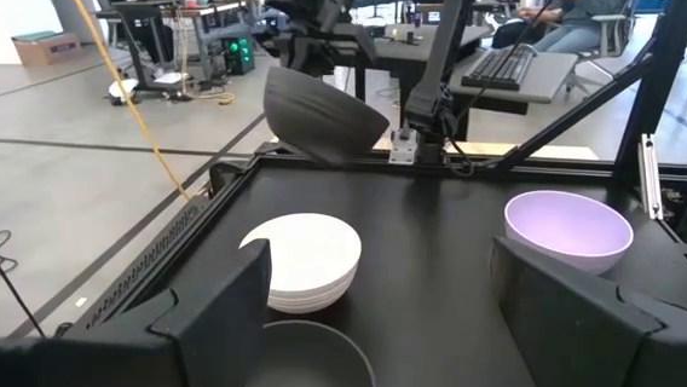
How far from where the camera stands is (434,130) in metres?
0.761

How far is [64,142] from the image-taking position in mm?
3222

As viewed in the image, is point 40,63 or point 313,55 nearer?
point 313,55

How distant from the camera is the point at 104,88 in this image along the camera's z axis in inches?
180.35

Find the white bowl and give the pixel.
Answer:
(307, 259)

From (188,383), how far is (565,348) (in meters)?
0.070

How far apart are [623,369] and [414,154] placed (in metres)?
0.762

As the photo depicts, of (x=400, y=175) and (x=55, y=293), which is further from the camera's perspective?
(x=55, y=293)

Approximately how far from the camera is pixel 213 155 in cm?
289.6

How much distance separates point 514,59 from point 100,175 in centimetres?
263.9

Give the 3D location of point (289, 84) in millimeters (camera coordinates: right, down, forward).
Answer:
(-52, -106, 377)

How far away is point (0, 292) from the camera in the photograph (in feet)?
5.671

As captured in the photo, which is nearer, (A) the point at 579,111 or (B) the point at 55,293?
(A) the point at 579,111

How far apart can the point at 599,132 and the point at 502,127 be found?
67.4 centimetres

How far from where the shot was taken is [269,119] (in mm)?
403

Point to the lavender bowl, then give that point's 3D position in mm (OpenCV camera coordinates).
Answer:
[567, 229], at (324, 51, 560)

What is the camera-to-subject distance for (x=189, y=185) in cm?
252.3

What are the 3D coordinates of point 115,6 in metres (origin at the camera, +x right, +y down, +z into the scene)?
(-2.264, -1.856, 3.845)

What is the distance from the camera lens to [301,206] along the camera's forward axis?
2.300 feet
